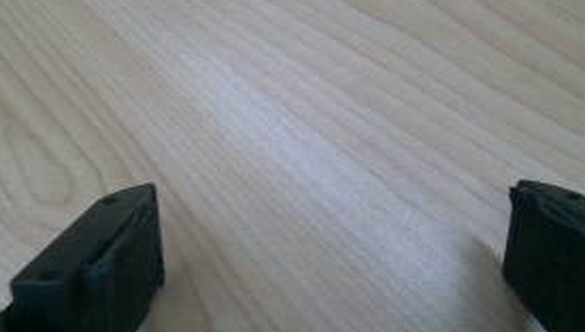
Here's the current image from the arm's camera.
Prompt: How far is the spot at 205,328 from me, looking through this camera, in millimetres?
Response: 98 millimetres

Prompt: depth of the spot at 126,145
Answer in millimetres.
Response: 121 millimetres

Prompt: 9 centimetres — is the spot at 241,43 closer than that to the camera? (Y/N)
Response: N

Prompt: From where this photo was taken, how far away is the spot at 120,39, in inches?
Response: 5.5 inches

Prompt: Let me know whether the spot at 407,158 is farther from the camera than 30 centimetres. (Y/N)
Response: N

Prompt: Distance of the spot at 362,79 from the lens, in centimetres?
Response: 13.2 centimetres

